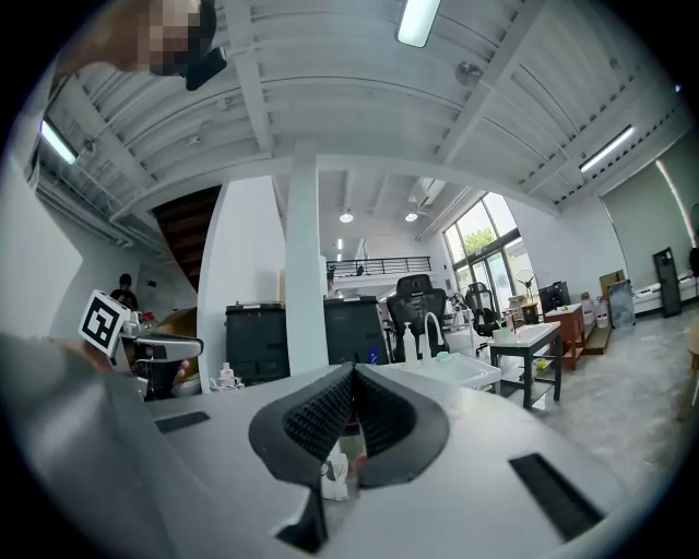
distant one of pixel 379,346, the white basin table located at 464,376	pixel 379,346
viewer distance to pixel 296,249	1.04m
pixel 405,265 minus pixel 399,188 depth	1.33m
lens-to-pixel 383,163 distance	1.53m
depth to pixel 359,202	6.88m
